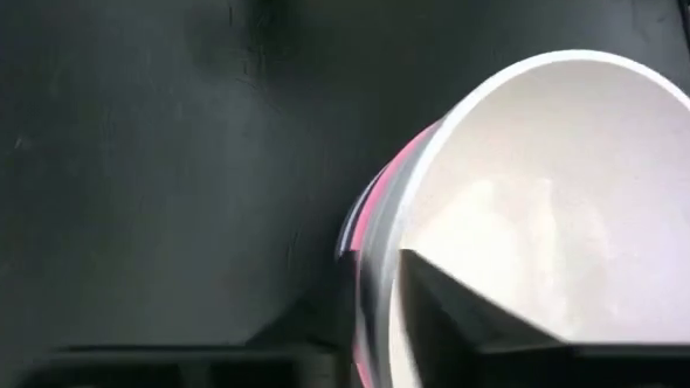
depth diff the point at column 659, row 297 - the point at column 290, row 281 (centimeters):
-11.2
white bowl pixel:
column 552, row 188
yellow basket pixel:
yellow basket not visible
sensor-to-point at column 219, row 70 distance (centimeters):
28.2
